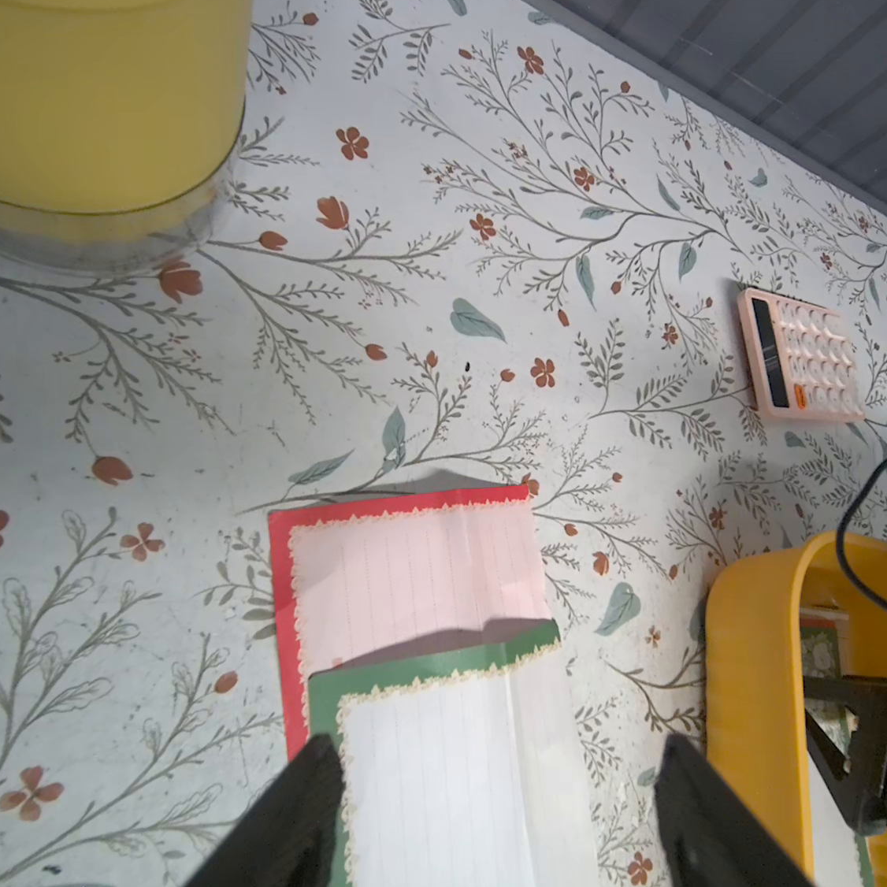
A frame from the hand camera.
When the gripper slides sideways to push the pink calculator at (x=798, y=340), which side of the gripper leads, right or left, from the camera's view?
right
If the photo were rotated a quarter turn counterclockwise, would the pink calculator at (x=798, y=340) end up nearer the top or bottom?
top
